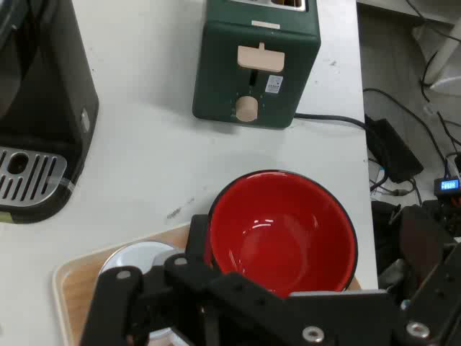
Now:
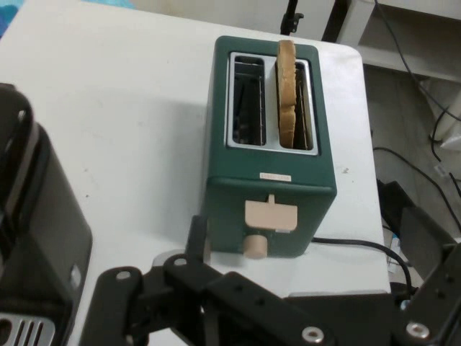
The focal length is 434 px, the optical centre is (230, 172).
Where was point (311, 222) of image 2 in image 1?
[297, 79]
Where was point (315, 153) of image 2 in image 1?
[303, 9]
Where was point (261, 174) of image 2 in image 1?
[253, 22]
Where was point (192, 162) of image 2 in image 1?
[190, 48]
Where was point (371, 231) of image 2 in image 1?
[353, 111]
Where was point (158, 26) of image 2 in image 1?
out of view
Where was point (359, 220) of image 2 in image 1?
[342, 103]
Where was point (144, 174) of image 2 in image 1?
[145, 56]
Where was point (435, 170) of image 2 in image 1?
[424, 110]
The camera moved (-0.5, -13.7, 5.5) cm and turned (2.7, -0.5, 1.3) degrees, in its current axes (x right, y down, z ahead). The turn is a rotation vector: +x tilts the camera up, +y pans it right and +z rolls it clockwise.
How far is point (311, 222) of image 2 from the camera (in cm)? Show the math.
Same point in image 1: (297, 79)
Lens distortion: small
With the camera's turn undone = (297, 79) rotated by (-2.7, 0.5, -1.3) degrees = (298, 99)
Parallax in y = 99 - 222 = -123 px
Pixels from centre = 99 - 172 = -73 px
Depth = (focal length * move down - pixels from centre * move ahead) / parallax = (434 * (-13.7) - (-73) * 5.5) / (-123) = (-5945.8 - (-401.5)) / (-123) = -5544.3 / (-123) = 45.1 cm
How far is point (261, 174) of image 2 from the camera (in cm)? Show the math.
Same point in image 1: (253, 22)
Lens distortion: small
With the camera's turn undone = (253, 22) rotated by (-2.7, 0.5, -1.3) degrees = (253, 44)
Parallax in y = 44 - 174 = -130 px
Pixels from centre = 44 - 172 = -128 px
Depth = (focal length * move down - pixels from centre * move ahead) / parallax = (434 * (-13.7) - (-128) * 5.5) / (-130) = (-5945.8 - (-704)) / (-130) = -5241.8 / (-130) = 40.3 cm
